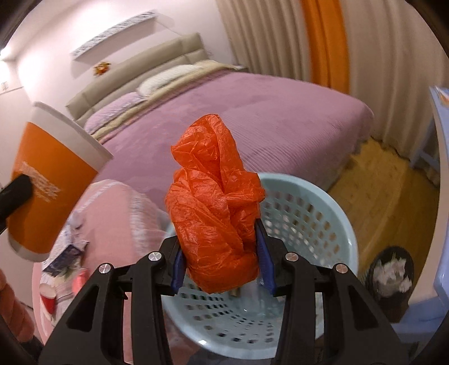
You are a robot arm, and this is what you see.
**Is the crumpled bag's width bigger than 0.1 metres? (yes/no)**
no

**What depth would a depth sensor at the camera report for the crumpled bag?**
The camera's distance to the crumpled bag comes out to 0.096 metres.

